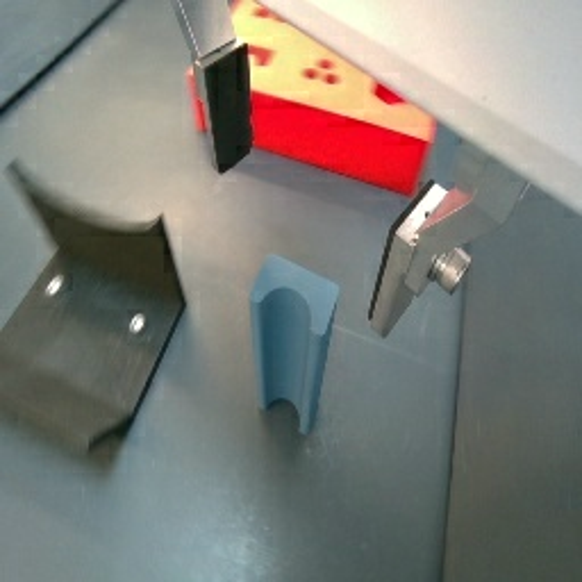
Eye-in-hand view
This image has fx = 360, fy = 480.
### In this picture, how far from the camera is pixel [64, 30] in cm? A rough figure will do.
44 centimeters.

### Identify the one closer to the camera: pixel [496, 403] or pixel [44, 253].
Pixel [496, 403].

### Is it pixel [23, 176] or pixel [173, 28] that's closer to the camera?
Pixel [23, 176].

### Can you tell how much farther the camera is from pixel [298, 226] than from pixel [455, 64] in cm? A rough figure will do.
26 centimeters.

